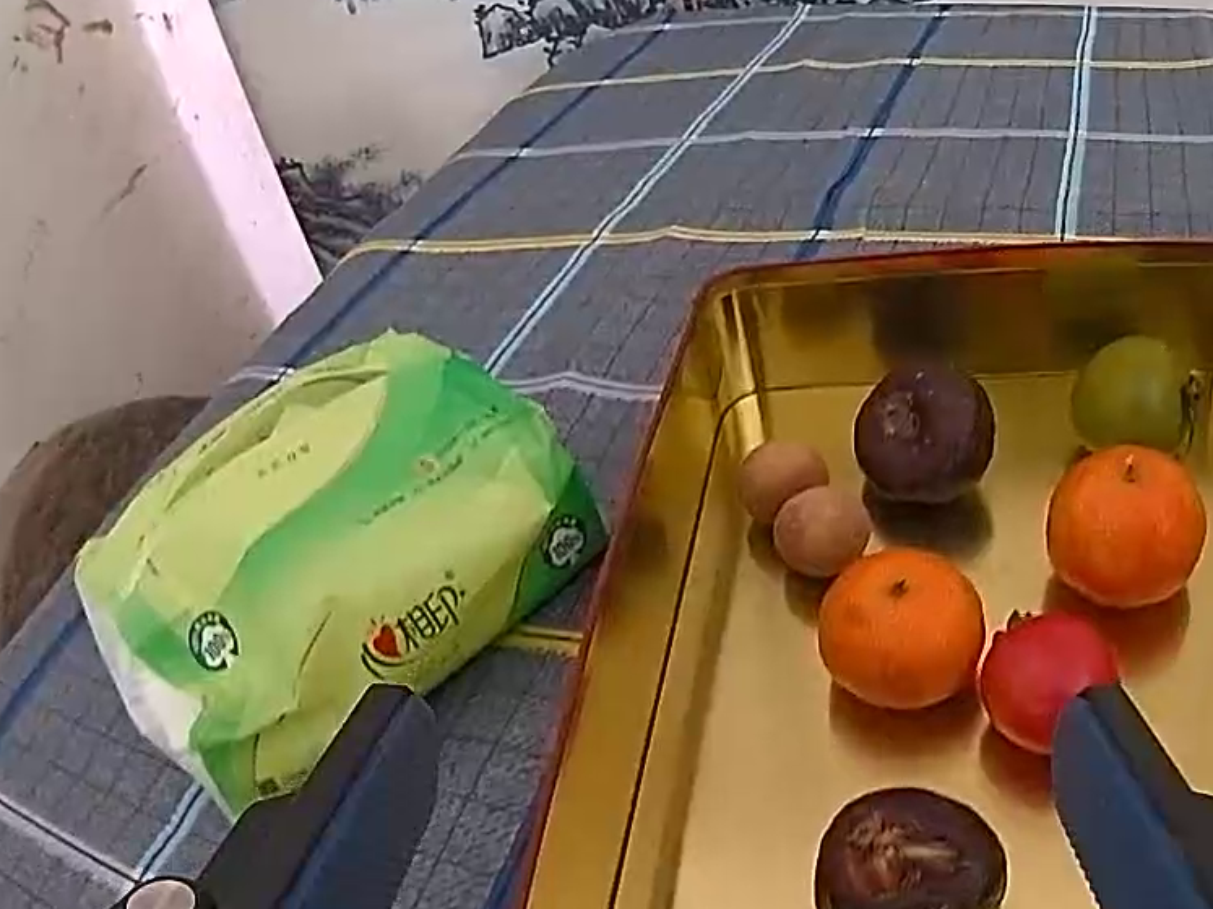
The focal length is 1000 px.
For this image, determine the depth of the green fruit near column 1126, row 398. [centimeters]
The green fruit near column 1126, row 398 sits 25.8 cm from the camera.

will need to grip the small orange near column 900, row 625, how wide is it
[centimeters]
The width of the small orange near column 900, row 625 is 3.7 cm.

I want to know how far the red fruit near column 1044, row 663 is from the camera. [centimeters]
From the lens, the red fruit near column 1044, row 663 is about 20.1 cm away.

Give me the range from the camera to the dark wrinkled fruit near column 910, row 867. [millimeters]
In this image, the depth of the dark wrinkled fruit near column 910, row 867 is roughly 174 mm.

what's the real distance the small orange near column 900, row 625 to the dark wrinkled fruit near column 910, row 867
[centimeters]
The real-world distance between the small orange near column 900, row 625 and the dark wrinkled fruit near column 910, row 867 is approximately 5.6 cm.

